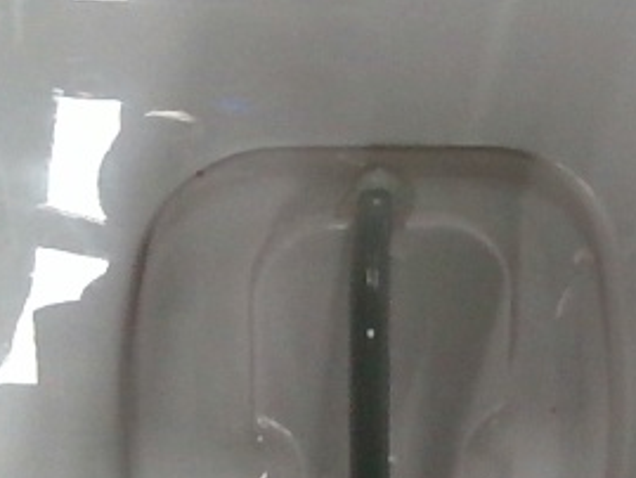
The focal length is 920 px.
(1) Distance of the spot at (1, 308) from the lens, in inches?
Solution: Looks like 7.8 inches.
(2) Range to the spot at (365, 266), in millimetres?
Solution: I'd estimate 190 millimetres.
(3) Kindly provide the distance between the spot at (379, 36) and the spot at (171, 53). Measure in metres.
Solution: That's roughly 0.042 metres.
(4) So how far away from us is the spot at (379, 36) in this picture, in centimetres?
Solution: 19.1 centimetres from the camera.
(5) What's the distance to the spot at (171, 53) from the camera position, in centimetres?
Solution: It's 18.8 centimetres away.
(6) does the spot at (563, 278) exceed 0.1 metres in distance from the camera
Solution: Yep.
